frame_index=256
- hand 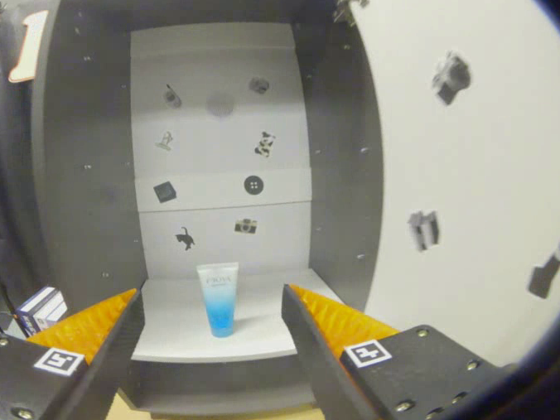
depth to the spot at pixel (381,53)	0.233 m
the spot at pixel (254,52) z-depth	0.475 m
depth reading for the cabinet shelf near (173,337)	0.318 m
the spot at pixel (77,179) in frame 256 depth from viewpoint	0.238 m
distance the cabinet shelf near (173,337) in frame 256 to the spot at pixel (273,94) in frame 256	0.524 m
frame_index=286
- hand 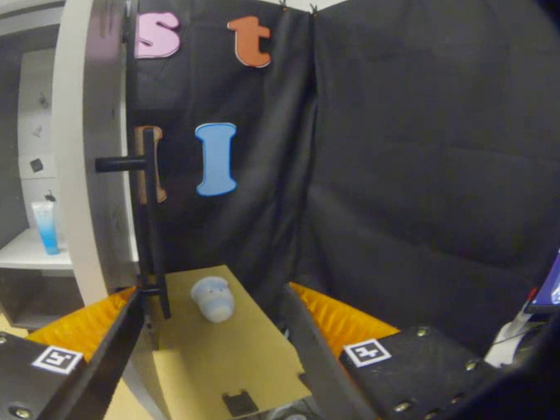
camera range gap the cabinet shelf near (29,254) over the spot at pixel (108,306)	0.275 m
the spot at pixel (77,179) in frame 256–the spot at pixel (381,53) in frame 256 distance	0.375 m
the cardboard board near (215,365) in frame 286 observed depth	0.532 m
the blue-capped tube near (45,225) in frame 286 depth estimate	0.400 m
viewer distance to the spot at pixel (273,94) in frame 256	0.502 m
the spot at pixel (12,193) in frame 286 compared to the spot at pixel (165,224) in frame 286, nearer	The spot at pixel (12,193) in frame 286
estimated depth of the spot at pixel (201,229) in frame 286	0.997 m
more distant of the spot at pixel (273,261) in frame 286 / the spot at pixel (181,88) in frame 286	The spot at pixel (273,261) in frame 286
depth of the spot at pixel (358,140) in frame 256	0.346 m
